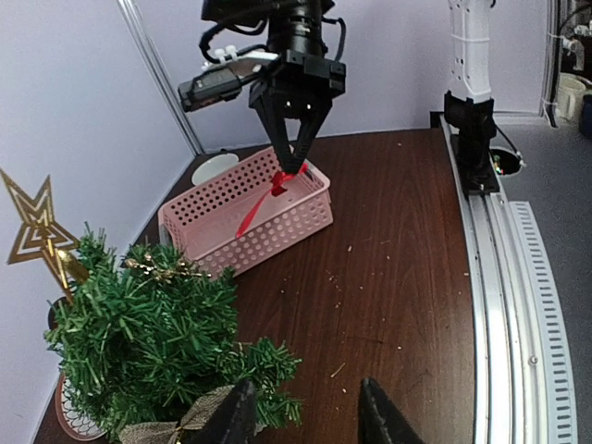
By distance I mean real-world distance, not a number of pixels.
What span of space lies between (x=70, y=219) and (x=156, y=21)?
564mm

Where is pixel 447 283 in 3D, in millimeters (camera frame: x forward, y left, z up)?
(395, -197, -71)

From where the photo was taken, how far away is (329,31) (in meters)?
0.613

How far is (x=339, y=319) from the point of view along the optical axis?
1.336ft

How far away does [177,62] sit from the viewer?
29.09 inches

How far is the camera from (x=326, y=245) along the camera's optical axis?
50.6 centimetres

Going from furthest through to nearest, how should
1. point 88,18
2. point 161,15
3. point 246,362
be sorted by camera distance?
1. point 161,15
2. point 88,18
3. point 246,362

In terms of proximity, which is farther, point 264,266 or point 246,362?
point 264,266

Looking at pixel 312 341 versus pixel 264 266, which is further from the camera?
pixel 264 266

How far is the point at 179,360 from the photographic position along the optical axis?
0.171 m

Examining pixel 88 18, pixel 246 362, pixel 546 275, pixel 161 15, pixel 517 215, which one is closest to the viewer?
pixel 246 362

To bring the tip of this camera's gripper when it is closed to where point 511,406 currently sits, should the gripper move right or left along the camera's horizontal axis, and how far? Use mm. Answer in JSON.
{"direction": "right", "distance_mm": 232}

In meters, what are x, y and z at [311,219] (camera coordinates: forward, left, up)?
(0.507, -0.012, 0.019)

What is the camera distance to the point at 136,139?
720 millimetres

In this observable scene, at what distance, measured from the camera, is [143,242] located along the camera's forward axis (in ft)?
2.201

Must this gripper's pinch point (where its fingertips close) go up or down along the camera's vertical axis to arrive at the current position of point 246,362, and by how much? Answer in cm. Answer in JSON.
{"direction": "down", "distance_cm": 4.3}

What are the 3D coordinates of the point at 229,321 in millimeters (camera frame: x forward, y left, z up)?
(207, 52, -62)

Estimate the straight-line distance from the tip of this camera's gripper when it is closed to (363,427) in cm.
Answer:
2.2

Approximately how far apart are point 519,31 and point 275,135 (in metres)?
0.651

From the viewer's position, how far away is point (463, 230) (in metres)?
0.445

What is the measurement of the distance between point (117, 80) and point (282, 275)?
0.656m

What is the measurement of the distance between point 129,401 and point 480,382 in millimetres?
349

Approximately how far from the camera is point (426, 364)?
0.329 metres

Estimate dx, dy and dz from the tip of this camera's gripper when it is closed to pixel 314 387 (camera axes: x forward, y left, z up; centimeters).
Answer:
(25.7, -1.2, -13.8)

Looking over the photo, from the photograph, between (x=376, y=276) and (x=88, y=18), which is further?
(x=88, y=18)

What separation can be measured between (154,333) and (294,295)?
29.8 cm

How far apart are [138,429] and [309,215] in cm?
39.2
